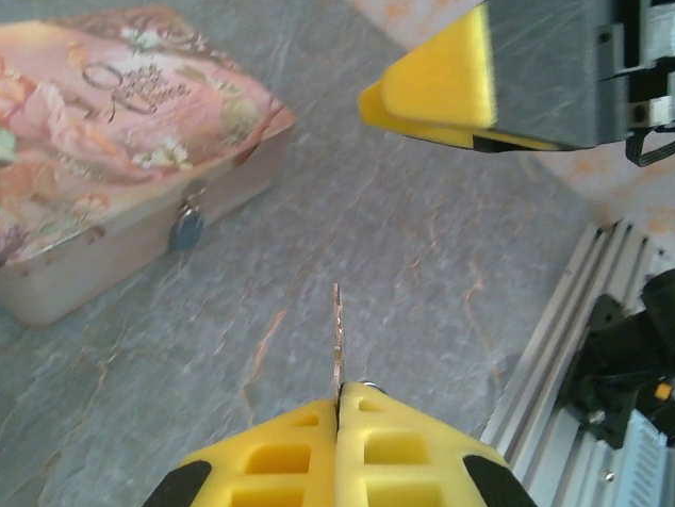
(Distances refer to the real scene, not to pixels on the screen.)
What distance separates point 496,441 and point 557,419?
0.08 m

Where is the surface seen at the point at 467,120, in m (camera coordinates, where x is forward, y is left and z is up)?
(0.128, -0.040, 0.041)

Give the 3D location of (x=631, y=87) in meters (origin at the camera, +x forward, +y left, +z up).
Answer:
(0.146, -0.103, 0.058)

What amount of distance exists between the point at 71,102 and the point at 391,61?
0.52 m

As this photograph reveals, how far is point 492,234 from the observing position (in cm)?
51.6

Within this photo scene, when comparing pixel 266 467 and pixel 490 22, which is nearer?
pixel 266 467

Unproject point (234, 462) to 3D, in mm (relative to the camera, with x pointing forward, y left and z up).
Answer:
(64, 16, -32)

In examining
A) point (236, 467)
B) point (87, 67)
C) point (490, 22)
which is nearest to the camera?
point (236, 467)

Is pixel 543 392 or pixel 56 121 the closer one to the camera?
pixel 56 121

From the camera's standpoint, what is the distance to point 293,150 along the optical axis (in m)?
0.47

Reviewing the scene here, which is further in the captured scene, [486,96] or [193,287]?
[193,287]

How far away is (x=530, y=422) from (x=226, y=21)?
599 millimetres

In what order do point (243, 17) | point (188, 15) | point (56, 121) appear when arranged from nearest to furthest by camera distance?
1. point (56, 121)
2. point (188, 15)
3. point (243, 17)

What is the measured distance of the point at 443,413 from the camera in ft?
1.15

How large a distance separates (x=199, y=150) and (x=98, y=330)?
14.4 centimetres

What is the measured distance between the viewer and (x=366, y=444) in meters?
0.07

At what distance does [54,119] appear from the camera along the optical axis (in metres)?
0.27

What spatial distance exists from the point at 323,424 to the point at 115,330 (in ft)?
0.86

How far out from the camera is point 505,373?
40.2 centimetres

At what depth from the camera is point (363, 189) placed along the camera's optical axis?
1.555ft

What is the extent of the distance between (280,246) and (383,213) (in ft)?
0.44

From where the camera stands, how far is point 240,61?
0.52 metres

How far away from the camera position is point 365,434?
7.1 cm
